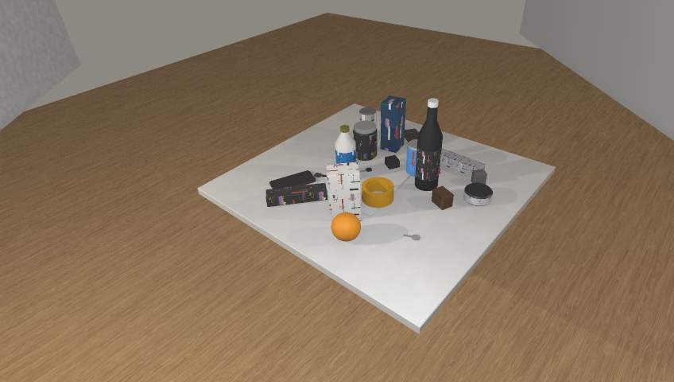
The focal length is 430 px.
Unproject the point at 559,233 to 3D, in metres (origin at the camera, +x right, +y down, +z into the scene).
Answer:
(1.326, 0.253, 2.553)

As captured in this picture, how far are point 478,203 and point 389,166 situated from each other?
33.9cm

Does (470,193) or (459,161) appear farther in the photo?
(459,161)

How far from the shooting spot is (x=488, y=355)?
6.343 feet

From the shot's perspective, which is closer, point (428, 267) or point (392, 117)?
point (428, 267)

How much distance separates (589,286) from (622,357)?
16.06 inches

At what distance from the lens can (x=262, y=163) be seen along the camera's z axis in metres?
1.599

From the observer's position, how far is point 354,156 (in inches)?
56.02

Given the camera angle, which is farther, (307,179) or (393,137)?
(393,137)

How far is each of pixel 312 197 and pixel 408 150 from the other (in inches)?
14.10

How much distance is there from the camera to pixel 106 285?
7.882 ft

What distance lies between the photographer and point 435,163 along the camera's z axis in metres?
1.348

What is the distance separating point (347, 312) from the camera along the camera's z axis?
216.6 cm

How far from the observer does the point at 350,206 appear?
1275 mm

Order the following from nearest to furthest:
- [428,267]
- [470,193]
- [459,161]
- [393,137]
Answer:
[428,267] < [470,193] < [459,161] < [393,137]

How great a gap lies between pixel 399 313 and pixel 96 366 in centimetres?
167.8

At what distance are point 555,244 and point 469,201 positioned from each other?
145.4cm

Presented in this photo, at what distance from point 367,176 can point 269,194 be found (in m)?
0.350

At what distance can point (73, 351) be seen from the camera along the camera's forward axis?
2063 mm

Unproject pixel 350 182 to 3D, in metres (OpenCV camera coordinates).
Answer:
(0.037, -0.024, 1.225)

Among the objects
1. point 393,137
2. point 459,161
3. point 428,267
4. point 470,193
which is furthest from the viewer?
point 393,137

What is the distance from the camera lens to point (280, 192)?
1.373m

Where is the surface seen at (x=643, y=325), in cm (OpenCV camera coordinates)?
(144.1, 63.0, 201.9)
